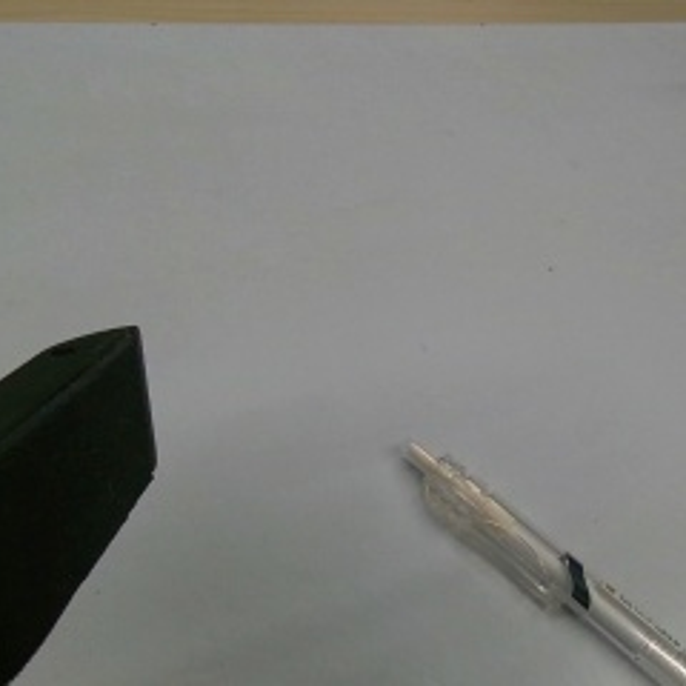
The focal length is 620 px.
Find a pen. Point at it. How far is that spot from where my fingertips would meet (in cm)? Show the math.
Where the fingertips would meet: at (467, 354), depth ≈ 11.2 cm
Pen: at (555, 570), depth ≈ 17.2 cm
Ahead = object depth - fingertip depth = 17.2 - 11.2 = 6.0 cm
Right of the fingertips ≈ 3.0 cm
Down from the fingertips ≈ 6.1 cm
Straight-line distance = sqrt(ahead^2 + right^2 + down^2) = sqrt(6.0^2 + 3.0^2 + 6.1^2) = 9.1 cm
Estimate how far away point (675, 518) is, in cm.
19.8
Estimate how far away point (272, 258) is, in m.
0.230
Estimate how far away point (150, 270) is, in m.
0.214
